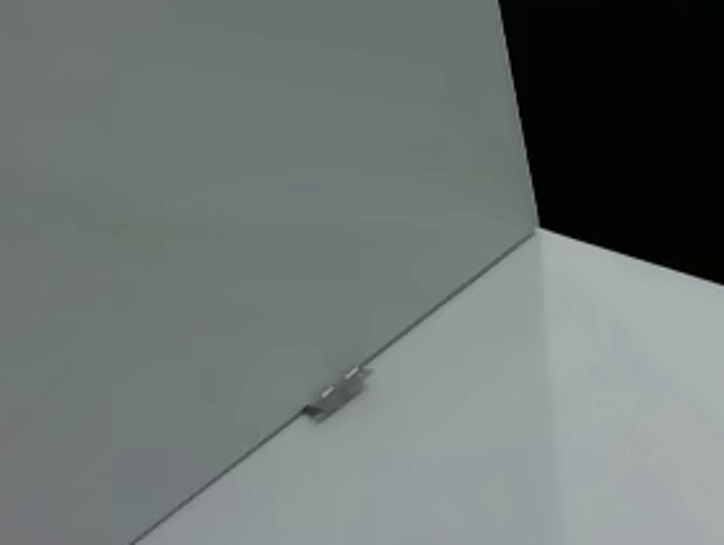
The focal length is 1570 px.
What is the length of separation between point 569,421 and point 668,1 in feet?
5.01

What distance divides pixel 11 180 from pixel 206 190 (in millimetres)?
113

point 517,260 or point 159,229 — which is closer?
point 159,229

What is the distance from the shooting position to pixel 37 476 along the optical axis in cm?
76.9

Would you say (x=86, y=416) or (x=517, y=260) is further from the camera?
(x=517, y=260)

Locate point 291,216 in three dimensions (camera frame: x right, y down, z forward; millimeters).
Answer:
(-38, -30, 841)

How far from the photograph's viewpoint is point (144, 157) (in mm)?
765

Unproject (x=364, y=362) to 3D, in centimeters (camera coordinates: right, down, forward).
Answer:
(0.2, 5.2, 90.8)

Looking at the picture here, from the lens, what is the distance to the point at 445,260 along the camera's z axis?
93.3 centimetres

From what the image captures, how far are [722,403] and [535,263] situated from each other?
0.17 m

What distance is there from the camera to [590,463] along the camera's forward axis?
2.686 feet

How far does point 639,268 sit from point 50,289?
1.225ft

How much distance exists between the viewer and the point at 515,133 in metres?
0.95

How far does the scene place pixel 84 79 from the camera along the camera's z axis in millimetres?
731

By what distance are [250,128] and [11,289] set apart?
154 millimetres

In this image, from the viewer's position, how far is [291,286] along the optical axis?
853 mm

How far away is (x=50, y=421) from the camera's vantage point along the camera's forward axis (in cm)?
76.6

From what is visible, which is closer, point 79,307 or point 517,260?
point 79,307

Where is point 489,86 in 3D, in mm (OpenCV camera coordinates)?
(74, -108, 924)

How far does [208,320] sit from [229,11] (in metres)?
0.16

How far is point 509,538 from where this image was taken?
2.571 ft
